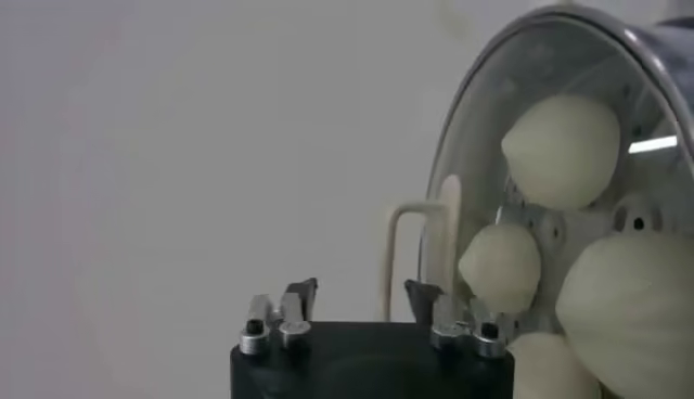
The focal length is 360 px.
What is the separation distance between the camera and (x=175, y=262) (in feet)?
1.888

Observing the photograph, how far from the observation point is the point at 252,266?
0.570 m

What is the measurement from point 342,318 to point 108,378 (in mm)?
391

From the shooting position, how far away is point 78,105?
57.9 centimetres

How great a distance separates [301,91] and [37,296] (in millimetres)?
544

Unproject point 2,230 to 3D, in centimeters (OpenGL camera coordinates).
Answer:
(-56.6, -4.8, -57.9)

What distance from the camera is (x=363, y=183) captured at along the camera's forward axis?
57.7cm

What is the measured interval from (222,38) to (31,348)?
23.20 inches

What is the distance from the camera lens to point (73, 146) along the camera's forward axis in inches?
22.84

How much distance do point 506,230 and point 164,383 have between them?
22.55 inches

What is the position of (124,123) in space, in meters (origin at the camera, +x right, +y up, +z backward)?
(-0.367, 0.128, -0.578)

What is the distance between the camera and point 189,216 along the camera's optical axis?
1.893 feet

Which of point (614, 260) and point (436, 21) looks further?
point (436, 21)

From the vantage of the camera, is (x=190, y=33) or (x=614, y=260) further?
(x=190, y=33)

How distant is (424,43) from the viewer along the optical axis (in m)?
0.574

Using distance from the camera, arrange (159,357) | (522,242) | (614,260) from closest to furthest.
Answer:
(614,260) → (522,242) → (159,357)

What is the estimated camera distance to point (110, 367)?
572 millimetres

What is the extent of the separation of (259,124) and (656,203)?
20.05 inches

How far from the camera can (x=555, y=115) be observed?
0.724 feet

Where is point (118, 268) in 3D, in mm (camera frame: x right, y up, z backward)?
(-375, -109, -576)

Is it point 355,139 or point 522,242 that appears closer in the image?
point 522,242

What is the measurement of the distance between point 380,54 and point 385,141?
14.0 cm

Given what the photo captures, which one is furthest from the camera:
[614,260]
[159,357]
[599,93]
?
[159,357]
